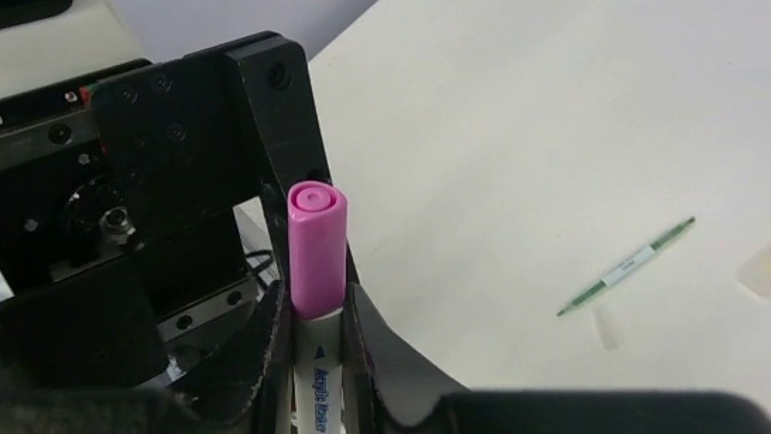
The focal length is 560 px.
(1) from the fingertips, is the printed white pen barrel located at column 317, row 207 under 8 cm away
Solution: yes
